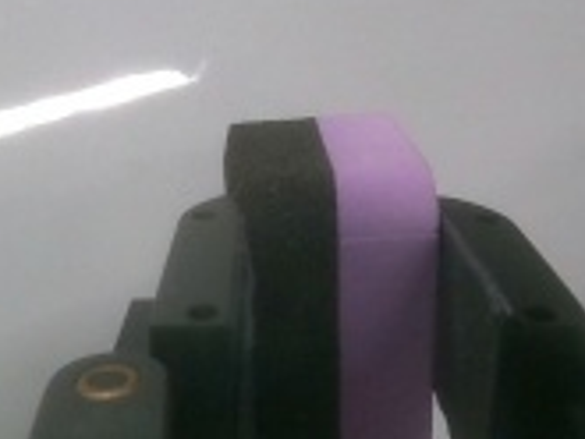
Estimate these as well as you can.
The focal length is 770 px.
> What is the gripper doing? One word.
Holding
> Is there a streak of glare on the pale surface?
Yes, a bright white streak of glare shows on the left.
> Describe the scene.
Dark gripper jaws hold a block with a black, foam-like layer on the left and a smooth purple layer on the right. Behind it is a plain, pale grey surface with a bright streak of reflected light at the left.
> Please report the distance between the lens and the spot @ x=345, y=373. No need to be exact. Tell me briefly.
It's 4 in away.
